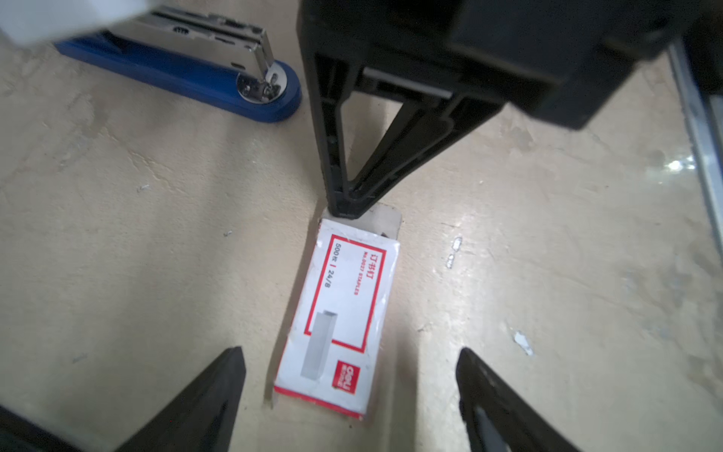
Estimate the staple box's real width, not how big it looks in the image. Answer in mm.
39 mm.

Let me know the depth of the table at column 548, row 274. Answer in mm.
130 mm.

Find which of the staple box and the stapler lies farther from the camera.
The stapler.

